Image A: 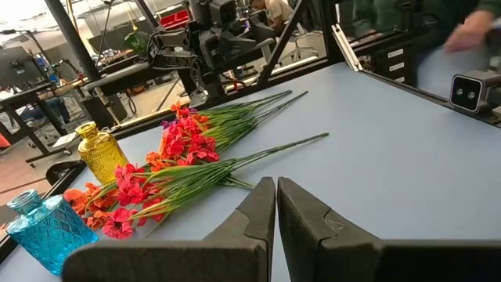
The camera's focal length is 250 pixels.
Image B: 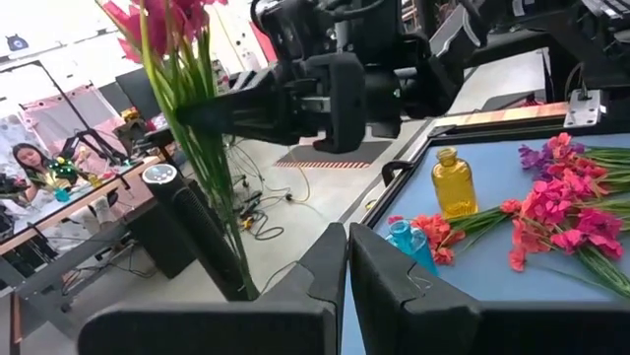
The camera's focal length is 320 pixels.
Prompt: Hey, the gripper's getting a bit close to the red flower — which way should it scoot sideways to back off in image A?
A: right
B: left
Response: A

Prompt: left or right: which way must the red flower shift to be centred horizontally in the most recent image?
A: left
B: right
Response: A

